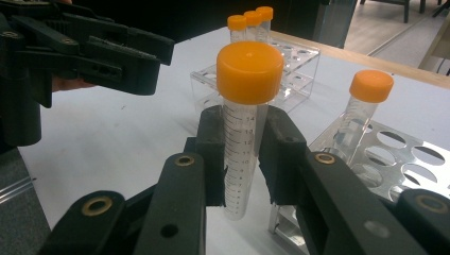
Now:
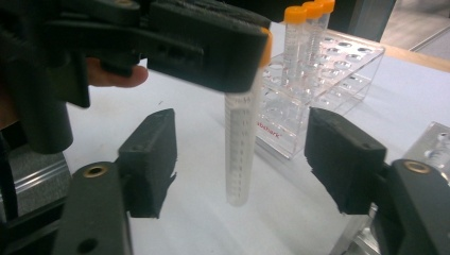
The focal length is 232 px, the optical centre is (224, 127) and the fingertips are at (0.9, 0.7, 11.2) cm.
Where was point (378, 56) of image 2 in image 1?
[314, 57]
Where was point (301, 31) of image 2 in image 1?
[244, 36]
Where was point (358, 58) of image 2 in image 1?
[298, 60]
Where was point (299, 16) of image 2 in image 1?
[240, 24]
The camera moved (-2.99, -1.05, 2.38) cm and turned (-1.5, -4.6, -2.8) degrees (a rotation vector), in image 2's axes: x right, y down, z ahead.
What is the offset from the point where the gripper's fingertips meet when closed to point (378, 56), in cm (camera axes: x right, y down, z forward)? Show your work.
Same point in image 1: (314, 57)
Lens distortion: small
Corrected for the turn = (314, 57) rotated by (1.5, 4.6, 2.8) degrees = (341, 53)
Parallax in x = 341 - 378 = -37 px
Pixels from centre = 341 - 224 = 117 px
Depth = (focal length · move right - pixels from centre · move ahead) / parallax = (232 · (-2.99) - 117 · 2.38) / (-37) = (-693.68 - 278.46) / (-37) = -972.14 / (-37) = 26.3 cm
Right of the camera ≈ 17.6 cm
Down from the camera ≈ -8.1 cm
From the fingertips = (right, down, depth) - fingertips = (17.6, -8.1, 26.3) - (0.9, 0.7, 11.2) = (16.7, -8.8, 15.1) cm
Between the fingers? no
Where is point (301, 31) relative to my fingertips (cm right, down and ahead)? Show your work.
Same point in image 1: (244, 36)
Lens distortion: small
Corrected for the turn = (244, 36) rotated by (1.5, 4.6, 2.8) degrees = (268, 29)
Parallax in x = 268 - 301 = -33 px
Pixels from centre = 268 - 224 = 44 px
Depth = (focal length · move right - pixels from centre · move ahead) / parallax = (232 · (-2.99) - 44 · 2.38) / (-33) = (-693.68 - 104.72) / (-33) = -798.4 / (-33) = 24.2 cm
Right of the camera = (x - centre x) · depth / focal length = (301 - 224) · 24.2 / 232 = 8.0 cm
Down from the camera = (y - centre y) · depth / focal length = (31 - 127) · 24.2 / 232 = -10.0 cm
From the fingertips = (right, down, depth) - fingertips = (8.0, -10.0, 24.2) - (0.9, 0.7, 11.2) = (7.1, -10.7, 13.0) cm
Between the fingers? no
